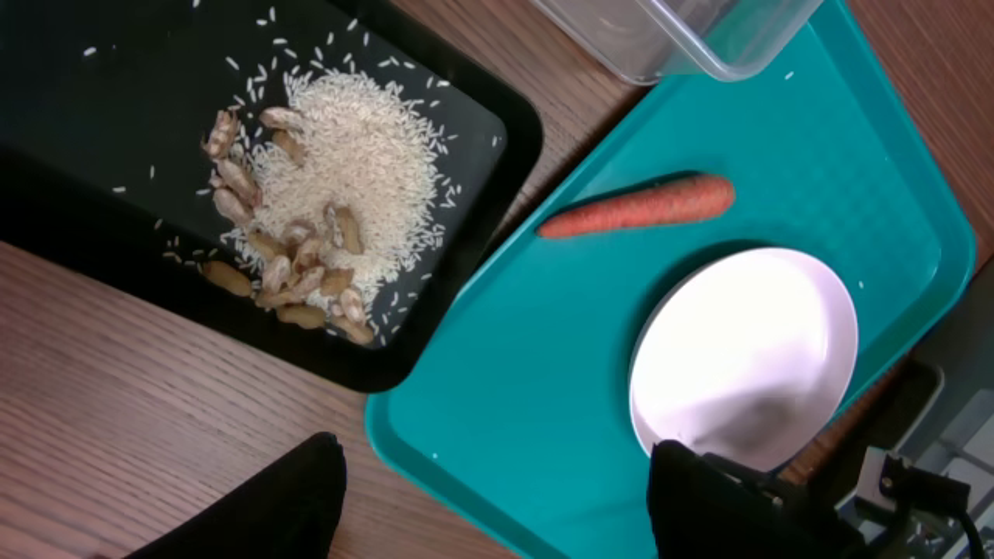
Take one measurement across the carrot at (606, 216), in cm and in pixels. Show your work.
Physical size ≈ 12.6 cm
Edge pixels: (537, 230), (733, 191)
Size in the image = sqrt((733 - 537)^2 + (230 - 191)^2) = 200 px
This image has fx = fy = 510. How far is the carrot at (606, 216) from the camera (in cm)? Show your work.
Distance from the camera = focal length * physical size / size in the image = 510 * 12.6 / 200 = 32.1 cm
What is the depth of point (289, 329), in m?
0.294
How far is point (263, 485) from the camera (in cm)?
7.0
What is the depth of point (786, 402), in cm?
39.4
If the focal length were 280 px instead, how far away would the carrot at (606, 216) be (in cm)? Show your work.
Distance from the camera = focal length * physical size / size in the image = 280 * 12.6 / 200 = 17.6 cm
